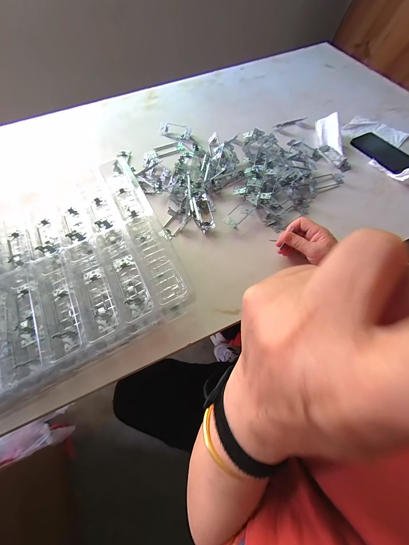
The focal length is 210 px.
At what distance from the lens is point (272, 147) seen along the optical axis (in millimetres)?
566

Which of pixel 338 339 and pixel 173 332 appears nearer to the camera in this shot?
pixel 338 339

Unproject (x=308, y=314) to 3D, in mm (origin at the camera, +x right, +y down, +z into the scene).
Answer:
(40, 17, 80)

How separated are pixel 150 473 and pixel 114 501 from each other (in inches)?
7.43

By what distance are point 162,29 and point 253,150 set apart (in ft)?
2.093

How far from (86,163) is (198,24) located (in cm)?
55.4

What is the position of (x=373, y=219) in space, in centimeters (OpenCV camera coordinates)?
(39.7, -12.4, 48.3)

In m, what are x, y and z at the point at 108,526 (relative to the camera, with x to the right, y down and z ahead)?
(-0.420, 1.106, 0.895)

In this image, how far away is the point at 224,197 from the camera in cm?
52.6

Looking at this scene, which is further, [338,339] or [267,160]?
[267,160]

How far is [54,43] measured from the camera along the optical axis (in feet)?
3.043

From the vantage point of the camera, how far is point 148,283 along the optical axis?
0.330 m

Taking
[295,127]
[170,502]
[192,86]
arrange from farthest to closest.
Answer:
1. [170,502]
2. [192,86]
3. [295,127]

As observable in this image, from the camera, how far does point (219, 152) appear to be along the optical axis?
56.8cm

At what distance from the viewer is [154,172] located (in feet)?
1.868

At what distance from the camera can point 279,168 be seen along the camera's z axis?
554 millimetres

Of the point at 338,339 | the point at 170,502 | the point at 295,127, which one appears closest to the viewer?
the point at 338,339

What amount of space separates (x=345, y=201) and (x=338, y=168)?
0.343ft

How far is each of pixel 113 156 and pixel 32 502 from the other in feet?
4.309

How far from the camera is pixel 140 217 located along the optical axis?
38.7 centimetres

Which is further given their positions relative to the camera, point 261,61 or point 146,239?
point 261,61

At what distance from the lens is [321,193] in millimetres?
516

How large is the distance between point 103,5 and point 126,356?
129.3 centimetres
